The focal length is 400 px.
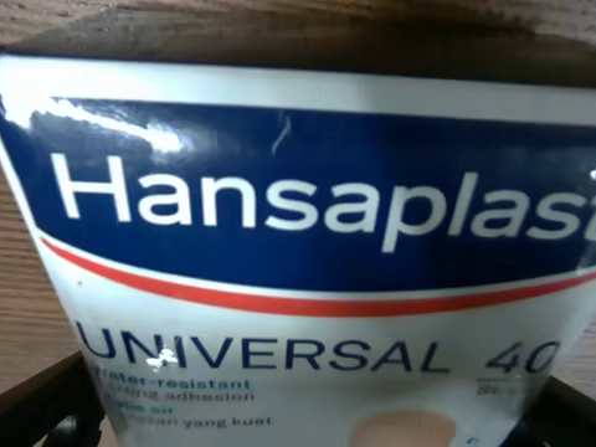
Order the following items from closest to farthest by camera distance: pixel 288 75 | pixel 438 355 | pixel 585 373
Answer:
1. pixel 288 75
2. pixel 438 355
3. pixel 585 373

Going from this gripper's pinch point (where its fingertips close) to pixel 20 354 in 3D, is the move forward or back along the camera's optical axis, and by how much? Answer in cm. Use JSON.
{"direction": "forward", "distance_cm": 3.4}

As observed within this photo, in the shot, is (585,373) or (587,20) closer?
(587,20)

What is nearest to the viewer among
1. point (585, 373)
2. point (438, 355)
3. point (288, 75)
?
point (288, 75)

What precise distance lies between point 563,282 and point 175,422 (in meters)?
0.065

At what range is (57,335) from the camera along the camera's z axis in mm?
124

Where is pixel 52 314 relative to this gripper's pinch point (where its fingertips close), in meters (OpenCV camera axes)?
(-0.071, -0.007, 0.023)

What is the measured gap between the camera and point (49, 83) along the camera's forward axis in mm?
39

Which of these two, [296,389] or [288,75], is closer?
[288,75]

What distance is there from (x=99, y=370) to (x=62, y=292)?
0.017 meters

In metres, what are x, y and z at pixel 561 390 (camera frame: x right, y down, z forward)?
(0.046, 0.029, 0.070)

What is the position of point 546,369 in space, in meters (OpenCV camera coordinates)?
(0.040, 0.023, 0.064)

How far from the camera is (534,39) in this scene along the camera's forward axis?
0.238 ft

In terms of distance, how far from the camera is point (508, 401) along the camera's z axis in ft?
0.225

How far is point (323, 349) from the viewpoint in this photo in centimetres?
5.9

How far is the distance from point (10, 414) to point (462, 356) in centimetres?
7.2

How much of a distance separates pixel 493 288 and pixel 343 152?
2.9 centimetres

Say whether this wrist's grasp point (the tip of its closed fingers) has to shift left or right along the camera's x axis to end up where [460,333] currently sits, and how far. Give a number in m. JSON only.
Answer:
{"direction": "right", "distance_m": 0.024}

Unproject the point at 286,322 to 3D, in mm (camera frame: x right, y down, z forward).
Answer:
(-2, 14, 56)

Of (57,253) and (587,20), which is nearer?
(57,253)

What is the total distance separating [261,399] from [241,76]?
0.167ft

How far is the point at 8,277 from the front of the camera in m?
0.109

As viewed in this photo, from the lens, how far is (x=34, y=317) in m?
0.119

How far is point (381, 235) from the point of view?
0.048 meters

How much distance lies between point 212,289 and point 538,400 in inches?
2.46

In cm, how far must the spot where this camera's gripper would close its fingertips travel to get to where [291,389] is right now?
3.2

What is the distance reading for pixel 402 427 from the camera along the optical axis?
72 mm
